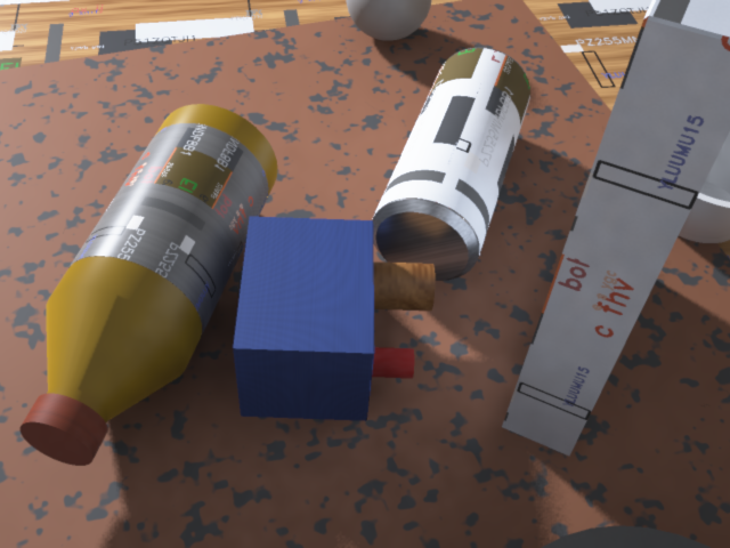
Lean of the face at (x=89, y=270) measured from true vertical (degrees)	70
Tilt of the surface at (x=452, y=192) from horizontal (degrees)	17
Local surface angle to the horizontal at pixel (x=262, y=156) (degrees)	62
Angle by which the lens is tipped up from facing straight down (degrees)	41
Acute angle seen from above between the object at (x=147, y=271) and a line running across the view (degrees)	76
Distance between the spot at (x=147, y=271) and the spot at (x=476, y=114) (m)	0.185
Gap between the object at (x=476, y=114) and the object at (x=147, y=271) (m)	0.054
